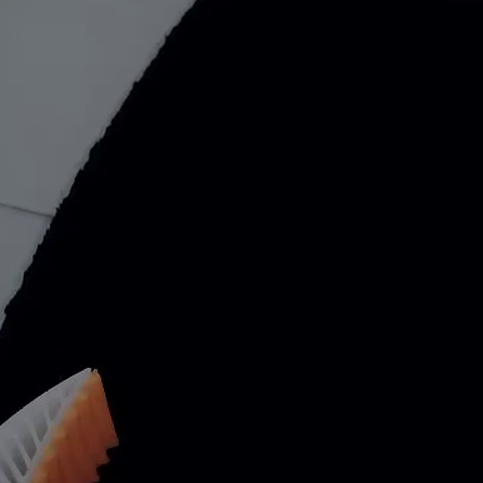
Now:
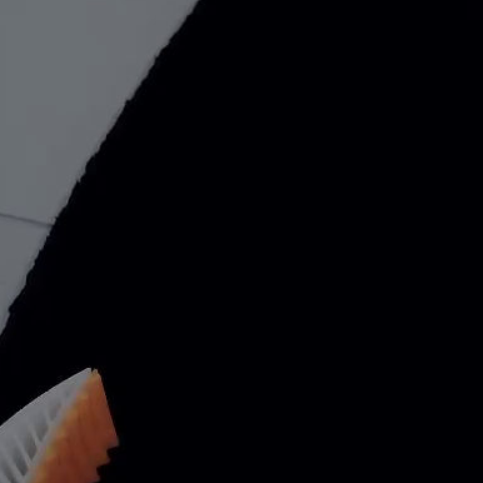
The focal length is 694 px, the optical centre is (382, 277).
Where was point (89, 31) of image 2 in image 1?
[96, 12]
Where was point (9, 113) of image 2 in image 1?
[9, 96]
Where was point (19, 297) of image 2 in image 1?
[15, 297]
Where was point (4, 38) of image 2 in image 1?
[6, 18]
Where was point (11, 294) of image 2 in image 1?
[8, 294]
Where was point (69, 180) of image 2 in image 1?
[72, 167]
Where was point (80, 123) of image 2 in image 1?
[84, 108]
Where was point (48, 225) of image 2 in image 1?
[48, 216]
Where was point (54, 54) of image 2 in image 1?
[58, 35]
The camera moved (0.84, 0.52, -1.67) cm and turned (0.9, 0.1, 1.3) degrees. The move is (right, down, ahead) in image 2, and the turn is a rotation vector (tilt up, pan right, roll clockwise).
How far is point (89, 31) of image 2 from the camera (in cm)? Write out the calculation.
In image 1: (96, 12)
Lens distortion: too large to triangulate
Depth by eye ≈ 33.5 cm
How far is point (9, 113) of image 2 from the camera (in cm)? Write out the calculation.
In image 1: (9, 96)
Lens distortion: too large to triangulate
Depth by eye ≈ 28.9 cm
